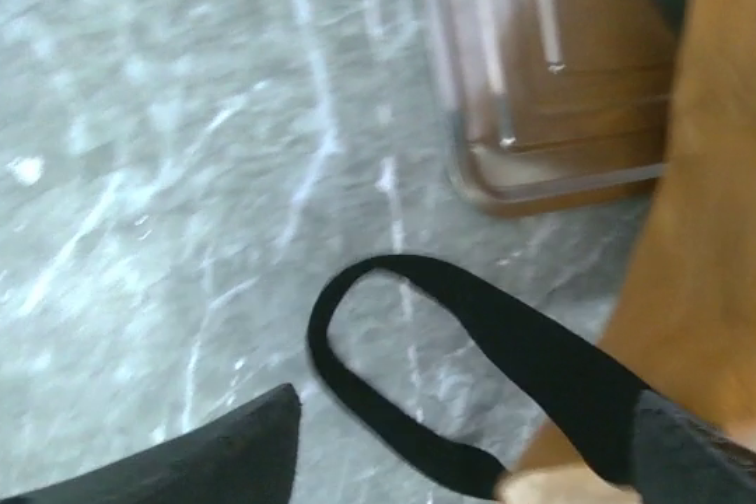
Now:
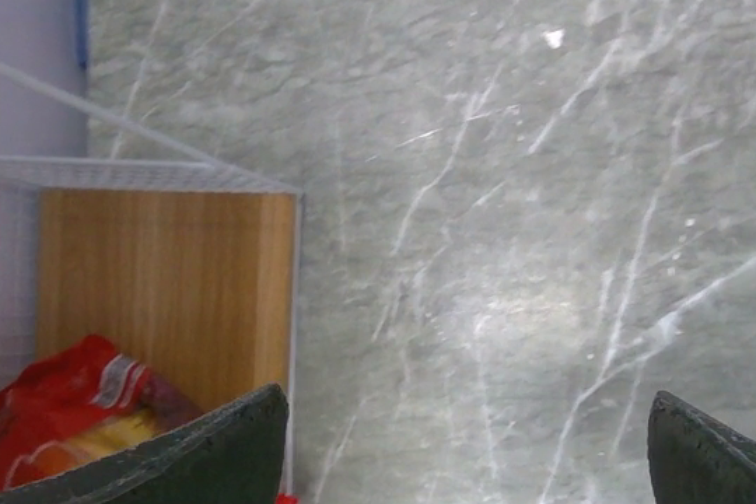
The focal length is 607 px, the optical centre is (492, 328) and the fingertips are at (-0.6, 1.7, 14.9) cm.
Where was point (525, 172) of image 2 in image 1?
[23, 338]
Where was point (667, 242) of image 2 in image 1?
[217, 389]
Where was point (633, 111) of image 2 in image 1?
[152, 255]
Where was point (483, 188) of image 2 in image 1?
out of view
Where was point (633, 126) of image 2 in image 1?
[155, 272]
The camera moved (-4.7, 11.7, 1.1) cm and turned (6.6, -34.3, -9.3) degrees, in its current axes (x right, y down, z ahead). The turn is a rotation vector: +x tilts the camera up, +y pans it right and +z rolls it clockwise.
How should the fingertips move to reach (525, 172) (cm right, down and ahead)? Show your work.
Match in image 1: (23, 338)
Lens distortion: small
With the camera's turn undone = (23, 338) rotated by (-6.6, 34.3, 9.3) degrees = (453, 366)
Shift in y = 366 − 172 = 194 px
Pixels from centre = 366 − 328 = 38 px
Depth = (focal length × move down − pixels from centre × move ahead) / shift = (607 × 11.7 − 38 × 1.1) / 194 = (7101.9 − 41.8) / 194 = 7060.1 / 194 = 36.4 cm
Right of the camera = (x − centre x) × depth / focal length = (525 − 492) × 36.4 / 607 = 2.0 cm
Down from the camera = (y − centre y) × depth / focal length = (172 − 328) × 36.4 / 607 = -9.4 cm
From the fingertips = (right, down, depth) − fingertips = (2.0, -9.4, 36.4) − (-0.6, 1.7, 14.9) = (2.6, -11.1, 21.5) cm
Would the fingertips close on that exact spot? no
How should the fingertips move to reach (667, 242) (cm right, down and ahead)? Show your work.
Match in image 1: (217, 389)
Lens distortion: small
With the camera's turn undone = (217, 389) rotated by (-6.6, 34.3, 9.3) degrees = (584, 441)
Shift in y = 441 − 242 = 199 px
Pixels from centre = 441 − 328 = 113 px
Depth = (focal length × move down − pixels from centre × move ahead) / shift = (607 × 11.7 − 113 × 1.1) / 199 = (7101.9 − 124.3) / 199 = 6977.6 / 199 = 35.1 cm
Right of the camera = (x − centre x) × depth / focal length = (667 − 492) × 35.1 / 607 = 10.1 cm
Down from the camera = (y − centre y) × depth / focal length = (242 − 328) × 35.1 / 607 = -5.0 cm
From the fingertips = (right, down, depth) − fingertips = (10.1, -5.0, 35.1) − (-0.6, 1.7, 14.9) = (10.7, -6.7, 20.2) cm
Would the fingertips close on that exact spot? no
